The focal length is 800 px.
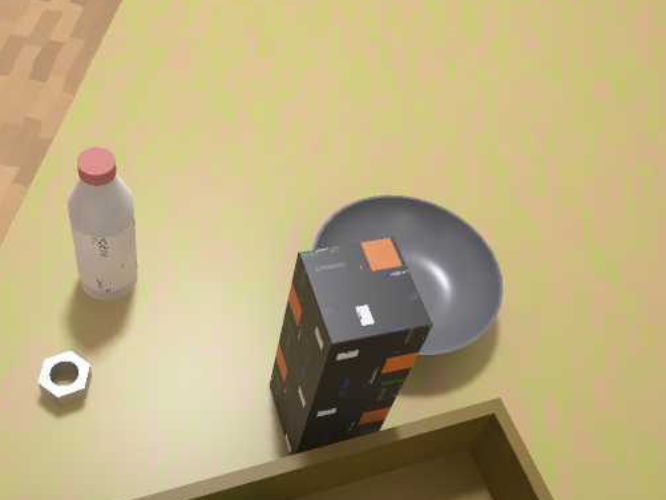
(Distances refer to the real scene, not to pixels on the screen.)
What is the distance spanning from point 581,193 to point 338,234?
30.6 centimetres

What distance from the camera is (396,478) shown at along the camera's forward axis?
0.674 metres

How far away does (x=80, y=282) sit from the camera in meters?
0.734

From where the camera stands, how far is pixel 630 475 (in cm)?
71.6

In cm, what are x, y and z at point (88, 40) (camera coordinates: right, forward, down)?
(-57.1, 182.9, -48.8)

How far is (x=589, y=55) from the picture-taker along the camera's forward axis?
1.078 metres

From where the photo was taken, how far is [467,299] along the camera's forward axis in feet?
2.576

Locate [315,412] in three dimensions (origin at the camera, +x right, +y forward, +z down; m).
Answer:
(-0.013, 0.593, 0.121)

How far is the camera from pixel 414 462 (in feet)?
2.227

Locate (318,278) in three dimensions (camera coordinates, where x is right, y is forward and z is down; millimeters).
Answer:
(-10, 538, 19)

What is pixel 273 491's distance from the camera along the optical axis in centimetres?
61.1

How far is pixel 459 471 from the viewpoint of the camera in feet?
2.255

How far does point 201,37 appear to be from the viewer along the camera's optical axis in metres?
0.977

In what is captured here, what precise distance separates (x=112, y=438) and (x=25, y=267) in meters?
0.195
